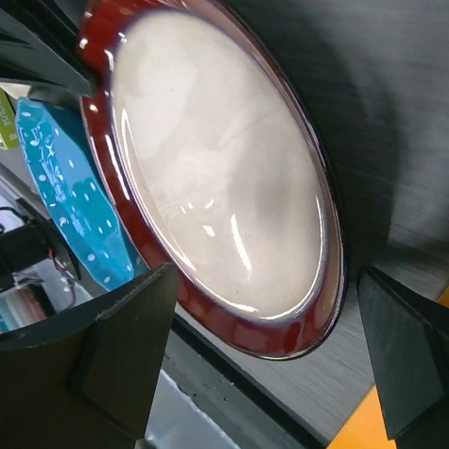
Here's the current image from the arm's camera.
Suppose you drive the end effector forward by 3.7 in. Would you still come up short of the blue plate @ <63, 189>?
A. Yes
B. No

A

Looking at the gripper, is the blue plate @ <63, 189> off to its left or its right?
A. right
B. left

B

